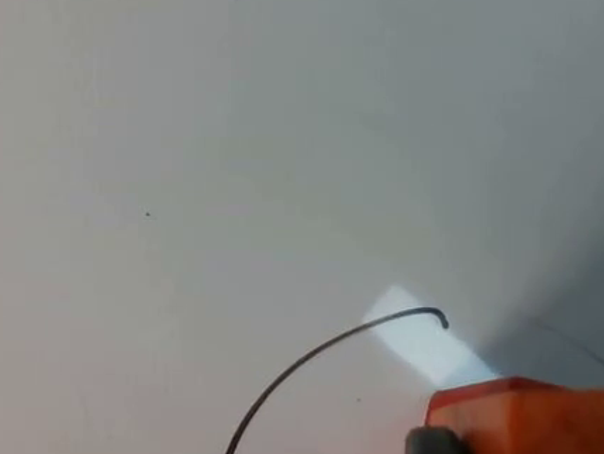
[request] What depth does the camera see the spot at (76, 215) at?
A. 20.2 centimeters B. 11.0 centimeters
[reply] A
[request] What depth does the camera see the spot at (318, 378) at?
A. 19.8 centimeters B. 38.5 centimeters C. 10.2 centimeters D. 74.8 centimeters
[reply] A
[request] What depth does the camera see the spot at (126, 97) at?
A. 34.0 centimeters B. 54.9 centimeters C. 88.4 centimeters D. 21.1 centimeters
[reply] D
